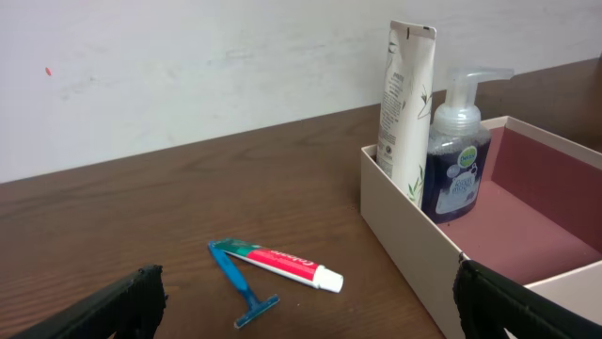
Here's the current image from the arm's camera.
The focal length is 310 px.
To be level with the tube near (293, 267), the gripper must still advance 0.150 metres.
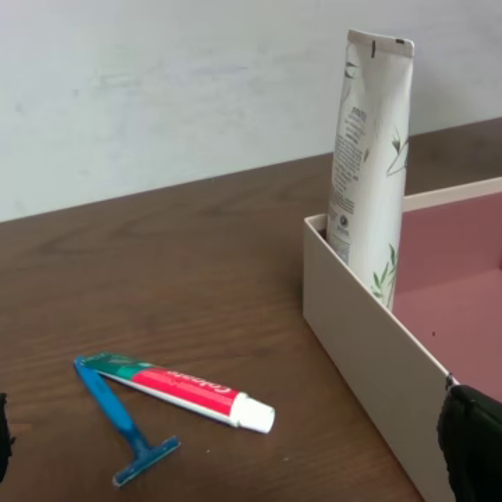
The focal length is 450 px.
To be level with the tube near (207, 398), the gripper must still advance 0.148 metres.
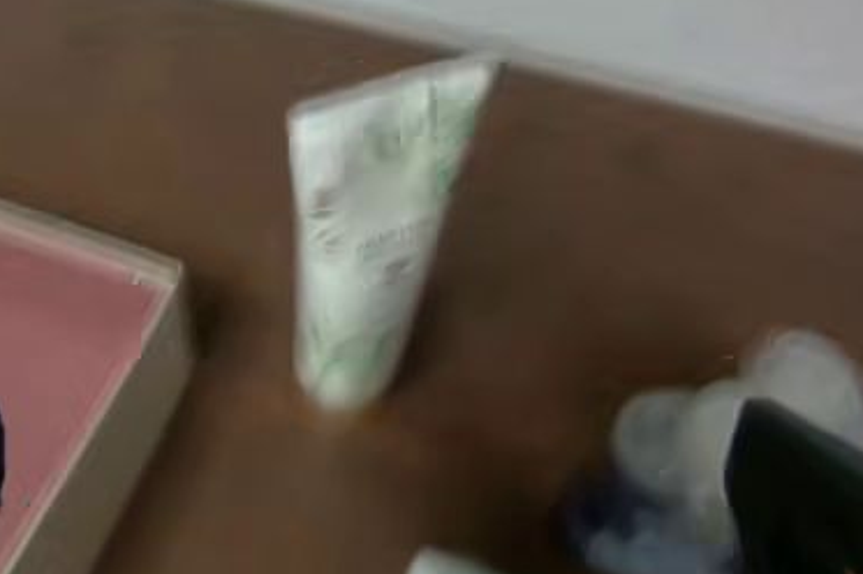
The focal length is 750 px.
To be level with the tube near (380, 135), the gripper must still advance 0.162 metres.
